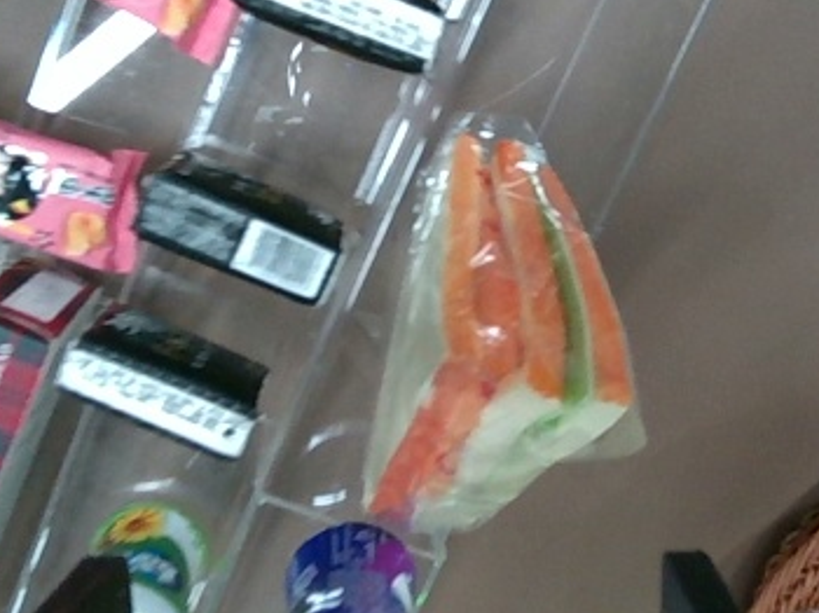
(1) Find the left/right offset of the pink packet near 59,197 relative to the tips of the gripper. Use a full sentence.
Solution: The lateral shift required before the jaws line up with the pink packet near 59,197 is 6.7 inches to the left.
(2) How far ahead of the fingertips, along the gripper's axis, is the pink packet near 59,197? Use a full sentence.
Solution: Only counting the approach direction, the pink packet near 59,197 is forward of the fingertip plane by 9.8 inches.
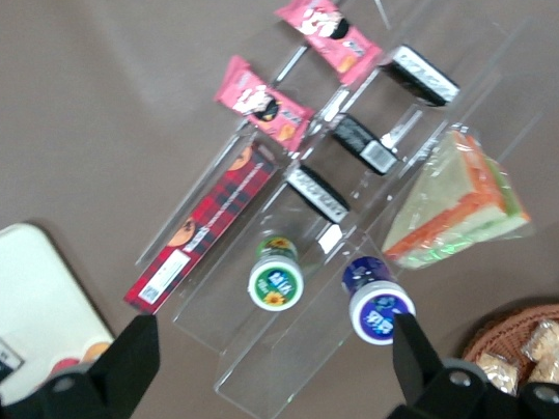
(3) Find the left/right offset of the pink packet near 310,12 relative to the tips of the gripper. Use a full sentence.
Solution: The lateral shift required before the jaws line up with the pink packet near 310,12 is 0.6 inches to the right.
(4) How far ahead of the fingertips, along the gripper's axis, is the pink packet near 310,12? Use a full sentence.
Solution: Only counting the approach direction, the pink packet near 310,12 is forward of the fingertip plane by 13.0 inches.
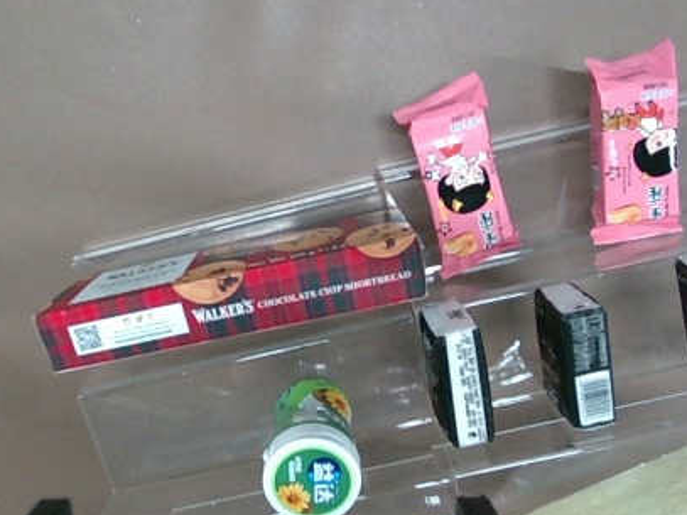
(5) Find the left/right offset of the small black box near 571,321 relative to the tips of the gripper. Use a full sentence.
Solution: The lateral shift required before the jaws line up with the small black box near 571,321 is 6.0 inches to the right.
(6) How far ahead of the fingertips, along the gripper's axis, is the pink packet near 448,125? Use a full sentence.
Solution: Only counting the approach direction, the pink packet near 448,125 is forward of the fingertip plane by 10.8 inches.
